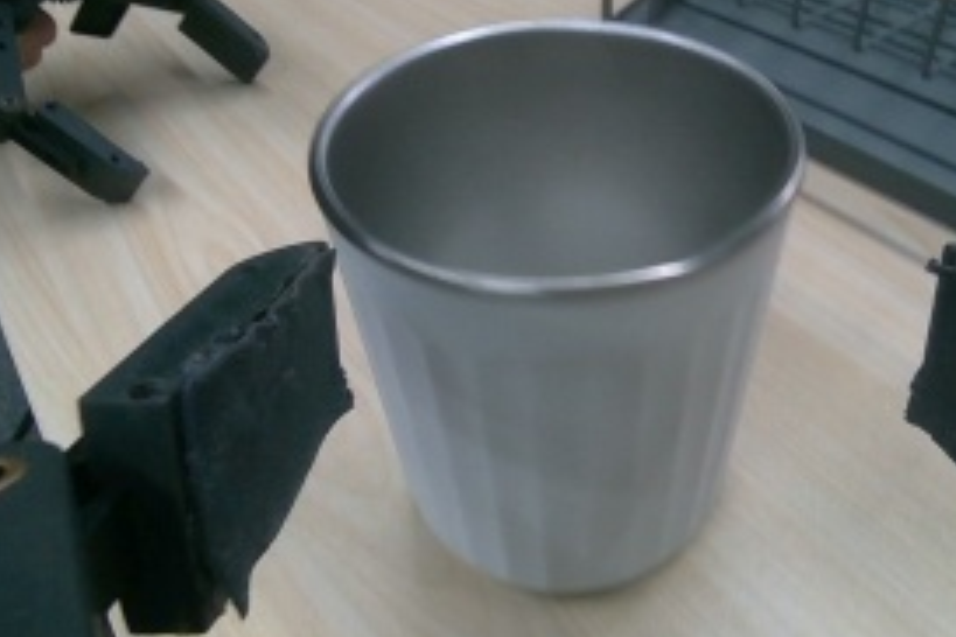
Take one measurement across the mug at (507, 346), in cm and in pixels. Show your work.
True span: about 12.0 cm
Edge pixels: (453, 551), (594, 23)
Span in pixels = sqrt((594 - 453)^2 + (551 - 23)^2) = 547 px
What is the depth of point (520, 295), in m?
0.107
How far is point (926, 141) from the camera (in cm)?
27.8
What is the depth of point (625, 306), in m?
0.110
